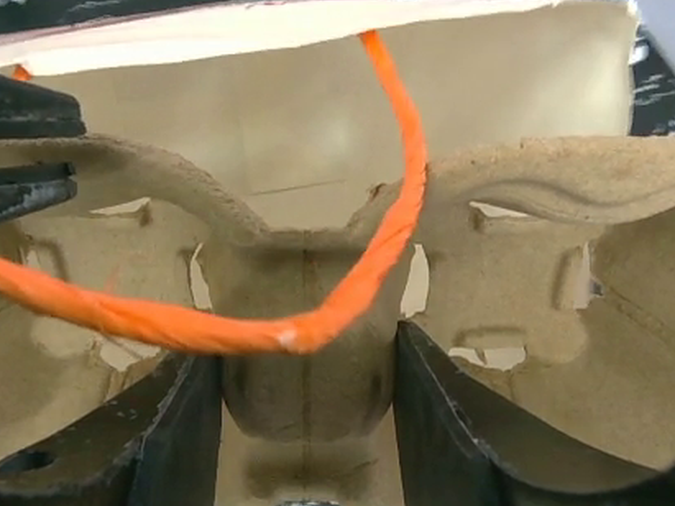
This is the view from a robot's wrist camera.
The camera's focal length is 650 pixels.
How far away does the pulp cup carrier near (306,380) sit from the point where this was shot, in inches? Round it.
Roughly 5 inches.
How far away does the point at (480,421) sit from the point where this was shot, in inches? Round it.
Roughly 4 inches.
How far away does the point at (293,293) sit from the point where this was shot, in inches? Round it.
Roughly 5 inches.
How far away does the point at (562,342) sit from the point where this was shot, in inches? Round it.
Roughly 7 inches.
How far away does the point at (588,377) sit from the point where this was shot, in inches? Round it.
Roughly 7 inches.
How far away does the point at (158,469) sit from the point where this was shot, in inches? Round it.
Roughly 3 inches.
